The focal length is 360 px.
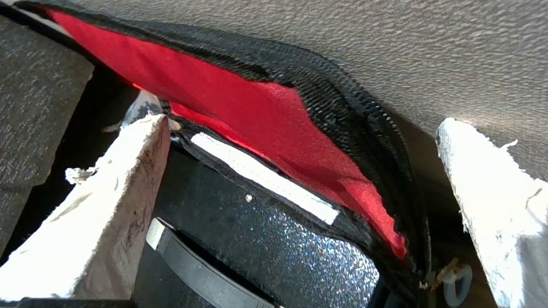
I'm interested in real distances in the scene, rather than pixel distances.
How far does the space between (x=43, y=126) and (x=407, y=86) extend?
2.083 feet

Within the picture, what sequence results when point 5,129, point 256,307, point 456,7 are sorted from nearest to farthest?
point 456,7
point 256,307
point 5,129

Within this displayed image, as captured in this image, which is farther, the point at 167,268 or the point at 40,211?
the point at 40,211

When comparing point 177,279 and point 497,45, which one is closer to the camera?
point 497,45

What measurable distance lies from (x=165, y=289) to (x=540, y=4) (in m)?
0.36

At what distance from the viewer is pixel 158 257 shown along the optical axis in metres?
0.36

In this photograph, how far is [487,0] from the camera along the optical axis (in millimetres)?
72

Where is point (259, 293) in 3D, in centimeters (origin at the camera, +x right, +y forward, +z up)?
(-1.1, 29.2, -11.2)

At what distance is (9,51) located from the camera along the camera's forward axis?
52.6 cm

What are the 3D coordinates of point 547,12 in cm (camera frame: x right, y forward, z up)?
(5.2, 6.8, 2.7)

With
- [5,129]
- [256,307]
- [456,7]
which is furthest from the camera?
[5,129]

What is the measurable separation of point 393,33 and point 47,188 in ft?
2.35

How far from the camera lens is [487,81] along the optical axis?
97 mm

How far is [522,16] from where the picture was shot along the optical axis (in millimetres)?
72

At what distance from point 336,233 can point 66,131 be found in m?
0.56

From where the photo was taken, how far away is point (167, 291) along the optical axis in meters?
0.35

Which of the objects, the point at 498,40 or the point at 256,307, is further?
the point at 256,307

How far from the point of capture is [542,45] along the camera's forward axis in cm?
7.7

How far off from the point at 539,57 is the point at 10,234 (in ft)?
2.53

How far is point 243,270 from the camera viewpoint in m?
0.31

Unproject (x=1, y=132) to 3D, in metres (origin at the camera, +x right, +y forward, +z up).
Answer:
(-0.415, 0.550, 0.032)

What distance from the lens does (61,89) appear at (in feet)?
1.95

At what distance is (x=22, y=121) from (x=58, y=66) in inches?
4.04
